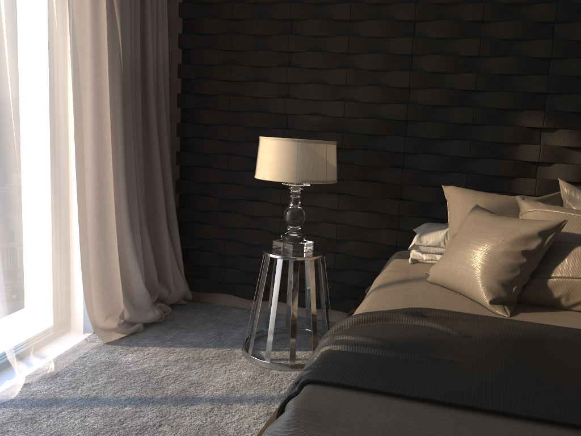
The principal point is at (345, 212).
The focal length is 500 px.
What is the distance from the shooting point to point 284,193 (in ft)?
11.0

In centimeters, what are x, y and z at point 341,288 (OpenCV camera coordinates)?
(-3, 51, 334)

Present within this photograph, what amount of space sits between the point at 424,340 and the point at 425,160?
1687mm

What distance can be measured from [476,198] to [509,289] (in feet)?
2.19

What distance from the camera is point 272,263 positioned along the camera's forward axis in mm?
3465

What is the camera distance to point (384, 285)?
2390mm

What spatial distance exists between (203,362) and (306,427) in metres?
1.66

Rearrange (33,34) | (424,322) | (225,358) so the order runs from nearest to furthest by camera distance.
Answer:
(424,322) < (33,34) < (225,358)

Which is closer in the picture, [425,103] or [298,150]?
[298,150]

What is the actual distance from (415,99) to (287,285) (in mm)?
1502

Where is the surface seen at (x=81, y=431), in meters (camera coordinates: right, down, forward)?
(-1.08, 0.89, 2.03)

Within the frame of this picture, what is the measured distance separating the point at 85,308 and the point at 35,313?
562mm

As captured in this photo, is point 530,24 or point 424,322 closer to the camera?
point 424,322

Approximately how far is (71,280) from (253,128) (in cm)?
144

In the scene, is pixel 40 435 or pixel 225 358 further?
pixel 225 358

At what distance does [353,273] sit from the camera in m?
3.30

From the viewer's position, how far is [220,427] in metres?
2.13

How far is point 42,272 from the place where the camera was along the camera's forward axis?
244cm

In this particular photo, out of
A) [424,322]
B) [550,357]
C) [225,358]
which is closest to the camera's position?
[550,357]

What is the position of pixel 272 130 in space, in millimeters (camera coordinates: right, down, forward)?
(-489, -548, 3330)

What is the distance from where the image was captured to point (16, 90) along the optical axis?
2.19 m

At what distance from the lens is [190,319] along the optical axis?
10.9 feet

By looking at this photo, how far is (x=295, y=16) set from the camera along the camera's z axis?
319 centimetres
